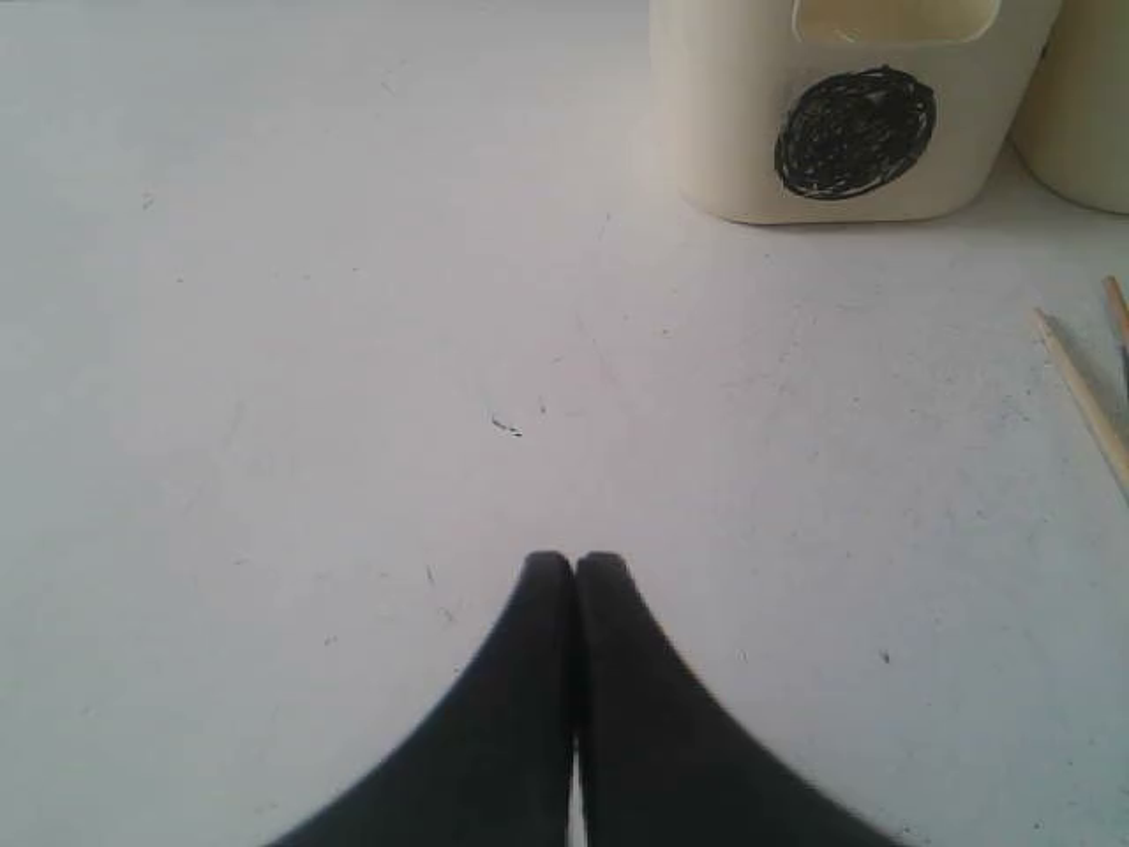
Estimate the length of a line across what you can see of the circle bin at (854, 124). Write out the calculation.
Actual span ≈ 15.6 cm
Edge pixels: (662, 112), (1015, 112)
Apparent span = 1015 − 662 = 353 px
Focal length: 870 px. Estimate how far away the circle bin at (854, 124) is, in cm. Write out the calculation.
Depth = focal length × actual span ÷ apparent span = 870 × 15.6 ÷ 353 = 38.4 cm
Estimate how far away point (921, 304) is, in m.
0.37
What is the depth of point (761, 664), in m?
0.25
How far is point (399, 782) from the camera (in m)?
0.07
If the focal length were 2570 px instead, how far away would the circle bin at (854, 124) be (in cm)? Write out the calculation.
Depth = focal length × actual span ÷ apparent span = 2570 × 15.6 ÷ 353 = 113.6 cm
